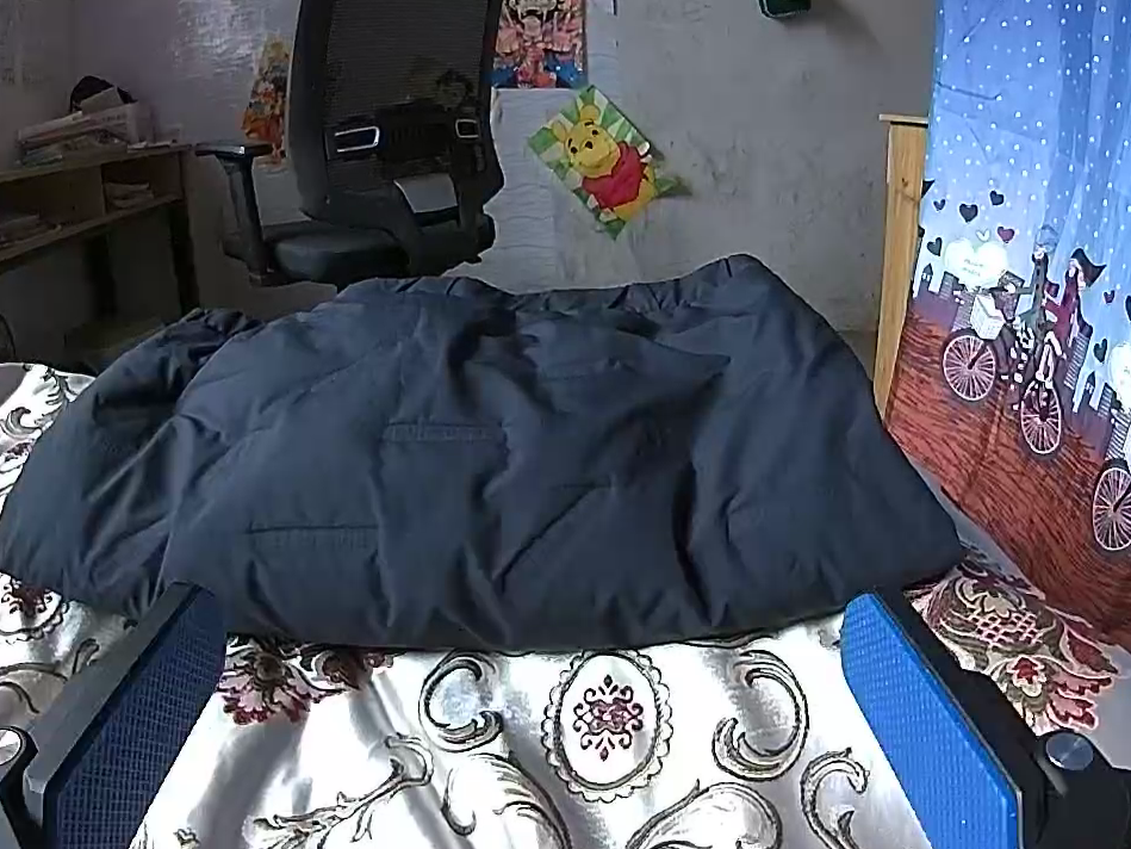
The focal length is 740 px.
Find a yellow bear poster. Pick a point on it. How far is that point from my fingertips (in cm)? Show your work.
Where the fingertips would meet: pixel (532, 584), depth: about 12.9 cm
Yellow bear poster: pixel (602, 163), depth: about 208.0 cm
Forward = object depth - fingertip depth = 208.0 - 12.9 = 195.1 cm
Right of the fingertips: about 22.2 cm
Down from the fingertips: about -67.7 cm
Total distance = sqrt(forward^2 + right^2 + down^2) = sqrt(195.1^2 + 22.2^2 + (-67.7)^2) = 207.7 cm
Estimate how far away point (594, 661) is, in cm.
34.7
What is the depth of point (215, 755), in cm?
29.6
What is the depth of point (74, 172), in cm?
132.2
